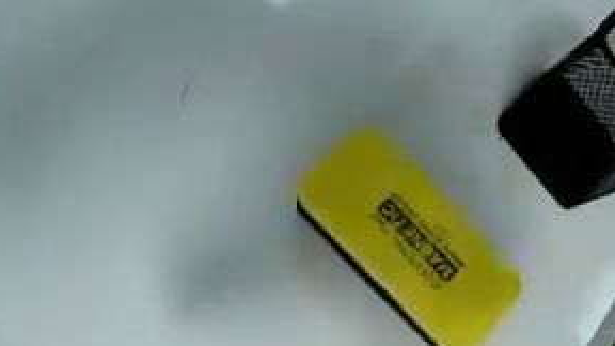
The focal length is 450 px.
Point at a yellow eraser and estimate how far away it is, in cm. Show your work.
Position in the image: (366, 195)
Endpoints: (327, 156), (492, 326)
Size in the image = √((492 - 327)² + (326 - 156)²) = 237 px
Actual size ≈ 10.7 cm
Distance = focal length · actual size / size in the image = 450 · 10.7 / 237 = 20.3 cm
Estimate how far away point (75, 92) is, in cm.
20.2
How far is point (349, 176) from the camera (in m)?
0.196
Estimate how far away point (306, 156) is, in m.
0.221
